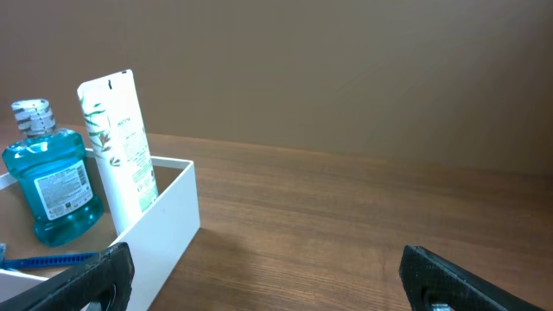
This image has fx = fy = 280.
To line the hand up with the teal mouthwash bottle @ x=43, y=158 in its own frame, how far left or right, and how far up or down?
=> Left 0.254 m, then down 0.059 m
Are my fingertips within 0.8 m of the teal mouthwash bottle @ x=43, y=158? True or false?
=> True
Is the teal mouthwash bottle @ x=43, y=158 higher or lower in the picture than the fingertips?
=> Higher
